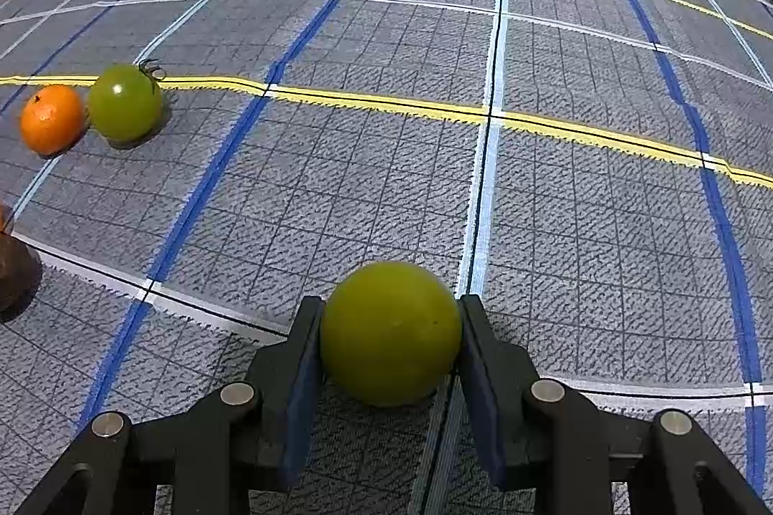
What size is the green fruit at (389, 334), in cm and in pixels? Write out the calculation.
Actual span ≈ 3.3 cm
Opposite edges: (320, 334), (461, 334)
Span in pixels = 461 - 320 = 141 px
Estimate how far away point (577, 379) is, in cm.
11.2
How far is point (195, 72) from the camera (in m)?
0.215
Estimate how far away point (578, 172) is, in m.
0.163
